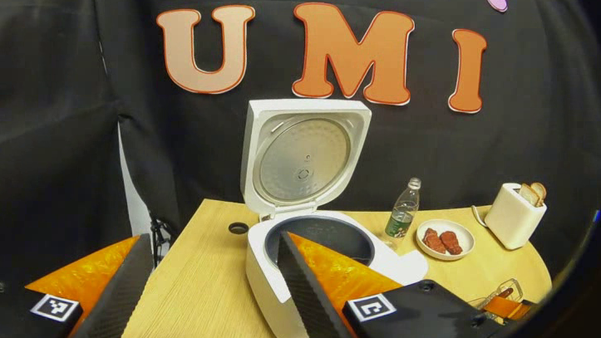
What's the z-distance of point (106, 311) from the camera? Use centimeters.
6.5 centimeters
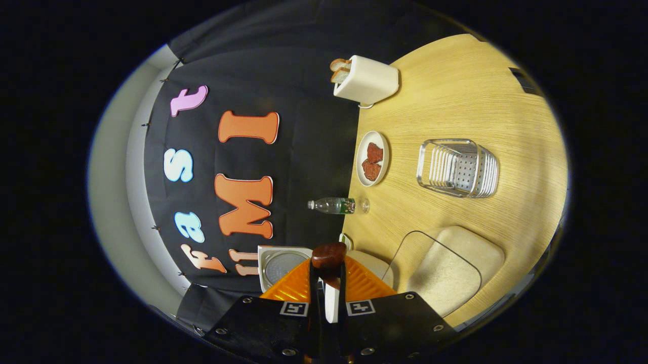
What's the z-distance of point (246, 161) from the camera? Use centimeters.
66.3 centimeters
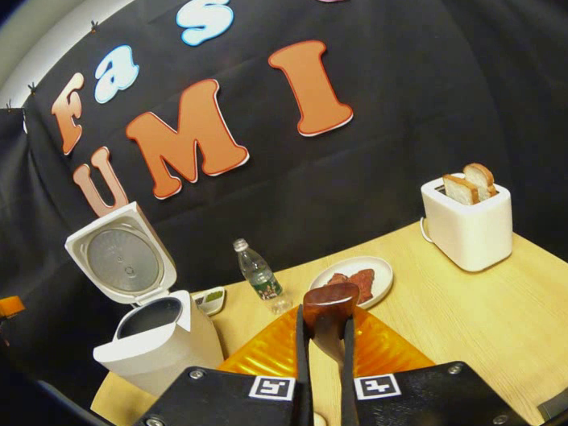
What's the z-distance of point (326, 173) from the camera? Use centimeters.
69.7 centimeters
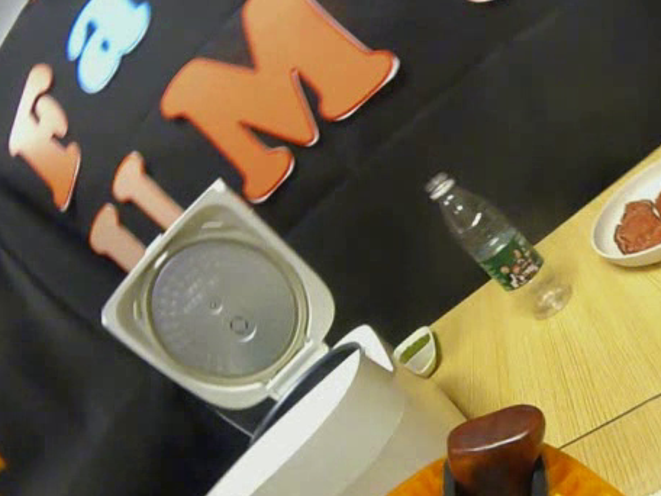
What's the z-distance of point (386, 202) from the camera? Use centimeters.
76.4 centimeters
